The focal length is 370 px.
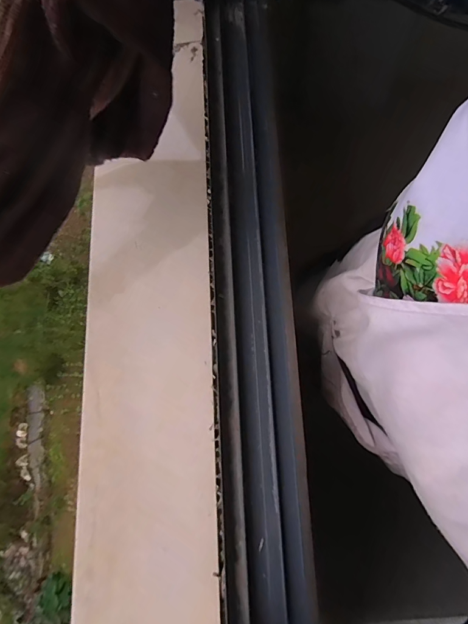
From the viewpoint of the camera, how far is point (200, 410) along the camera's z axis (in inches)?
15.33

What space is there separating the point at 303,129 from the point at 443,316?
491 millimetres

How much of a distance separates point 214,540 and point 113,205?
35.8cm

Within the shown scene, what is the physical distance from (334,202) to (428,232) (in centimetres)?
48.1

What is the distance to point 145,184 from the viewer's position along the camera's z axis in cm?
42.1

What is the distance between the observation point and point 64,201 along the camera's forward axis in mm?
335

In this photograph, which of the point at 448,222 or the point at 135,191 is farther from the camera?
the point at 135,191

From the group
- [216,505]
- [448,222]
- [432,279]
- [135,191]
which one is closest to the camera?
[448,222]

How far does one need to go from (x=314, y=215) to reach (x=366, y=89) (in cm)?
23.2

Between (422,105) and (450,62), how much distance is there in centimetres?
7.0

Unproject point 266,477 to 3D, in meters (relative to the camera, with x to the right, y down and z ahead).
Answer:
(0.034, 0.152, 0.381)

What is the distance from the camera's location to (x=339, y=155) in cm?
59.6

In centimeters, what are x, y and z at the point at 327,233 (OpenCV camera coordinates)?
(18.1, -15.6, 67.4)

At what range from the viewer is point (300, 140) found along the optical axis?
1.938ft

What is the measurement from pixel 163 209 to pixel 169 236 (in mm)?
35

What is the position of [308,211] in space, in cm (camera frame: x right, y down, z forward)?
(14.3, -19.5, 66.4)

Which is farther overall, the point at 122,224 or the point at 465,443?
the point at 122,224

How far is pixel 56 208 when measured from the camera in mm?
333

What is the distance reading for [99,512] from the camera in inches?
15.62

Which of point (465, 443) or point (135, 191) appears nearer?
point (465, 443)

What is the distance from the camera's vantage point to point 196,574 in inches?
15.09

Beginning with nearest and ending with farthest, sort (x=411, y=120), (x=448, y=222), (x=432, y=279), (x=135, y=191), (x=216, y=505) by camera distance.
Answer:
(x=448, y=222), (x=432, y=279), (x=216, y=505), (x=135, y=191), (x=411, y=120)

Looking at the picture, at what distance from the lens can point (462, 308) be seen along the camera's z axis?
18.7cm
